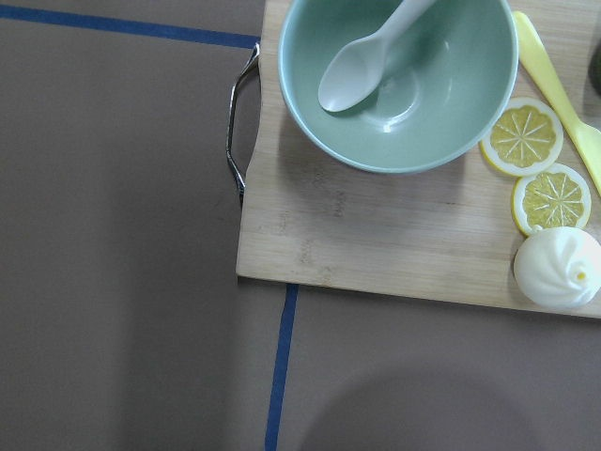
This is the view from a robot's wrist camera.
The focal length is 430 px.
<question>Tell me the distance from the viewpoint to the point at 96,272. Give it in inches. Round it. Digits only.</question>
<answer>13</answer>
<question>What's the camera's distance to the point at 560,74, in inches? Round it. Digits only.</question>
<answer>13</answer>
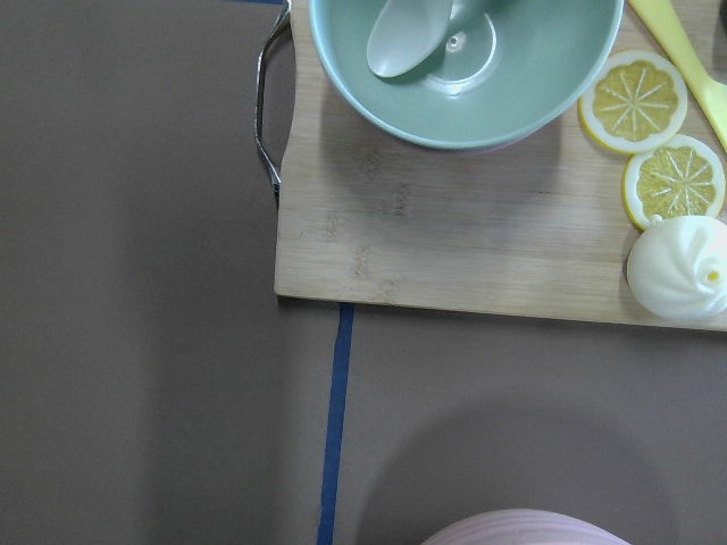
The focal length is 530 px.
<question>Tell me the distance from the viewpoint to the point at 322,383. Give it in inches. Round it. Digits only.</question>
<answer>13</answer>
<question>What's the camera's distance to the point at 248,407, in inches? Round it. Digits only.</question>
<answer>13</answer>
